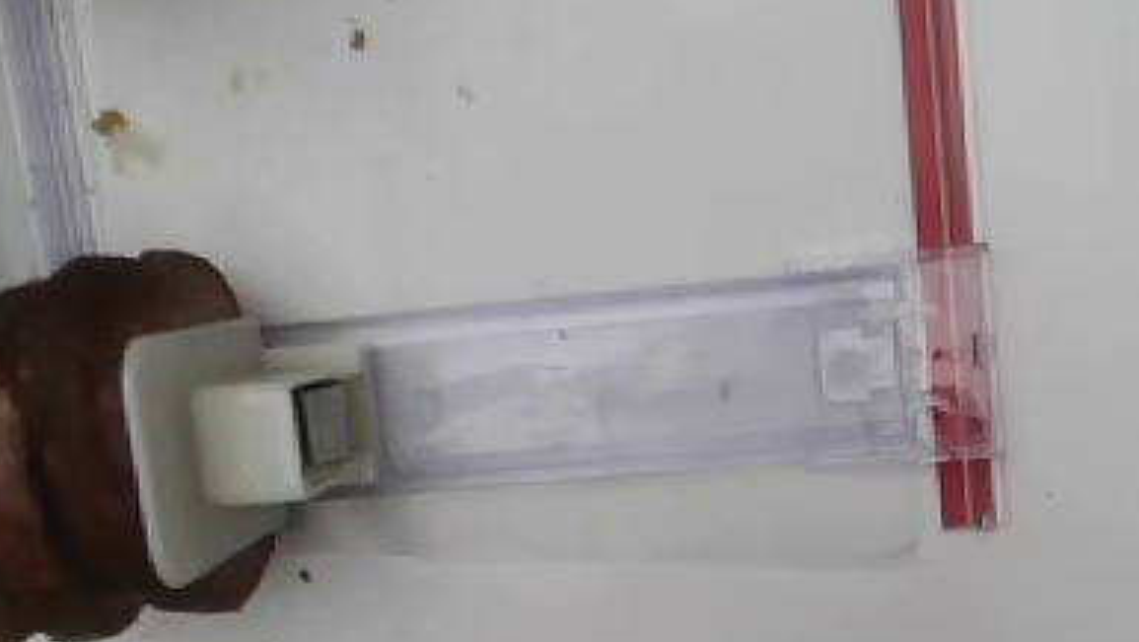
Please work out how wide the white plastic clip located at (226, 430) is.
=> roughly 3.7 cm
